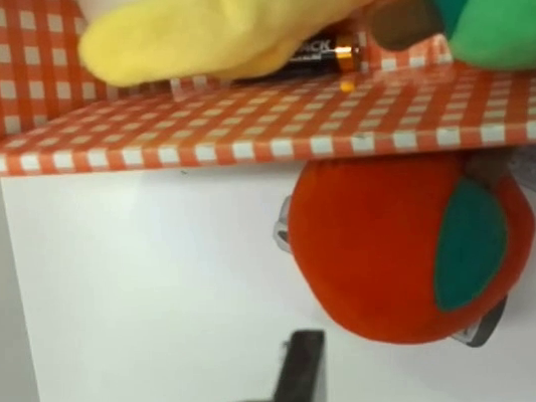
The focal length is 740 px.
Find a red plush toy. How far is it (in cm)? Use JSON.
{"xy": [412, 225], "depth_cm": 21.2}
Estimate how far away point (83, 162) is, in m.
0.193
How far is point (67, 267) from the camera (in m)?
0.333
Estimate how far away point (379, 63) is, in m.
0.255
